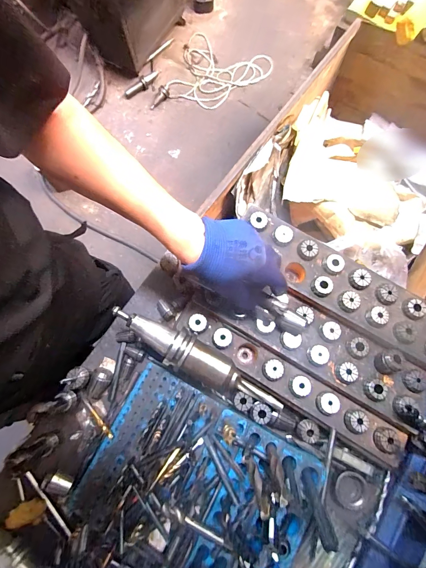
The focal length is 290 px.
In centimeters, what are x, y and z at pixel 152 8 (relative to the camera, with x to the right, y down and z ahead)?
(-28.0, -128.2, 134.6)

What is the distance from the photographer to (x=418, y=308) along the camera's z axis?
1.410ft

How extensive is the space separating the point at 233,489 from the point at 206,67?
1831 mm

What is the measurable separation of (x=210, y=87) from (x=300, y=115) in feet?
3.02

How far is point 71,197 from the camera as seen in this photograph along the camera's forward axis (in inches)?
52.97

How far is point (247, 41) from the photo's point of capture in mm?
1655

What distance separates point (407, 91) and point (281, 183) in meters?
0.54

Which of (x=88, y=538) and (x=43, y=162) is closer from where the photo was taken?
(x=43, y=162)

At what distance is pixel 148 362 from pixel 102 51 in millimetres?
1668

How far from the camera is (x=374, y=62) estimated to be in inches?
36.00

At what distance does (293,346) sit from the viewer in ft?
1.41

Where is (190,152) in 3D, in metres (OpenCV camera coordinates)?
(-0.119, -0.684, 1.508)

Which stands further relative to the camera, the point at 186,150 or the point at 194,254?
the point at 186,150

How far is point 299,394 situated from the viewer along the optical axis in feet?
1.38

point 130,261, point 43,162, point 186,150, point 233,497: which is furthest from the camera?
point 186,150

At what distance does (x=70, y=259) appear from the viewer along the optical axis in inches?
19.55

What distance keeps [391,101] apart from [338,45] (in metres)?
0.28

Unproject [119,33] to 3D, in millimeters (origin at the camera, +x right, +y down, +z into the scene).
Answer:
(-425, -1134, 1311)

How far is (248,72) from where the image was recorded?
5.072 feet

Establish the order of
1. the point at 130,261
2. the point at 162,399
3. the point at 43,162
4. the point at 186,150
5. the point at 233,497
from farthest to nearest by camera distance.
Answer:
the point at 186,150, the point at 130,261, the point at 162,399, the point at 233,497, the point at 43,162

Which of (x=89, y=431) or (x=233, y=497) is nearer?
(x=233, y=497)

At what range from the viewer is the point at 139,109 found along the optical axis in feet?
5.02

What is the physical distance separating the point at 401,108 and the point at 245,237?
1.02 m
